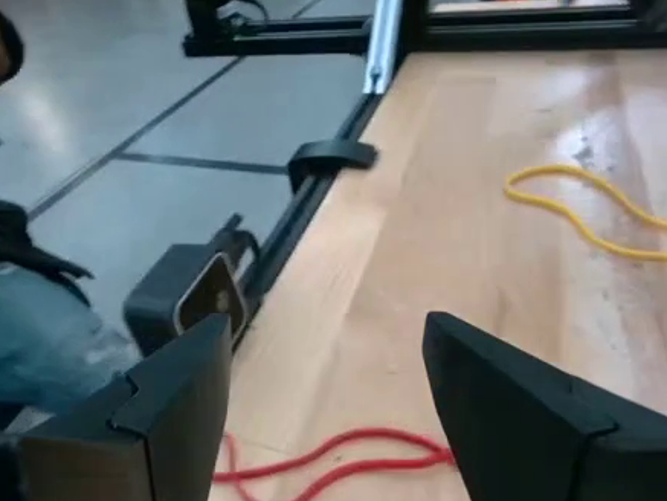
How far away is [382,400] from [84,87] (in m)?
3.572

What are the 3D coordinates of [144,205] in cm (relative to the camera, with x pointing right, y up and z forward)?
(-76.2, 18.1, 191.5)

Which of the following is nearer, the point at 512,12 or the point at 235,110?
the point at 512,12

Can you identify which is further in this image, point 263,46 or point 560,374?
point 263,46

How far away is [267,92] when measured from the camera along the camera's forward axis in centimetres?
275.6

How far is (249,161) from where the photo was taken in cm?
212.8

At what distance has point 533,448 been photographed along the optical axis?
7.1 centimetres

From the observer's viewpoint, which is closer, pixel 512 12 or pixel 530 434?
pixel 530 434

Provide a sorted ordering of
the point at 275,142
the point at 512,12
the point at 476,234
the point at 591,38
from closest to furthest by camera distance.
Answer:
the point at 476,234 < the point at 591,38 < the point at 512,12 < the point at 275,142

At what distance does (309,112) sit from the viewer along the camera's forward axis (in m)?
2.495

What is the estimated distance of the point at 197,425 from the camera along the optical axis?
0.076 m

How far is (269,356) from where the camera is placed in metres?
0.228

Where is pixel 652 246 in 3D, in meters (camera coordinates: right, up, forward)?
(0.161, 0.002, 0.269)

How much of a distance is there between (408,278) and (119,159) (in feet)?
7.560

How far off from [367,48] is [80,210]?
175.5 cm

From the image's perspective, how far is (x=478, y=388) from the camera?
0.278ft

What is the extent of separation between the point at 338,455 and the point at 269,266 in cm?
12.0

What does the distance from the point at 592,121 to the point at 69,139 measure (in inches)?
106.26

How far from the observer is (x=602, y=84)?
0.426 metres

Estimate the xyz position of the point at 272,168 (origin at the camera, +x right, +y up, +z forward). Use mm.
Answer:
(-259, 340, 2044)

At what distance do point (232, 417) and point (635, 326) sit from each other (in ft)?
0.587

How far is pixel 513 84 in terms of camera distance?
0.444 meters

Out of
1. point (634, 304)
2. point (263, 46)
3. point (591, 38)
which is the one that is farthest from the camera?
point (263, 46)
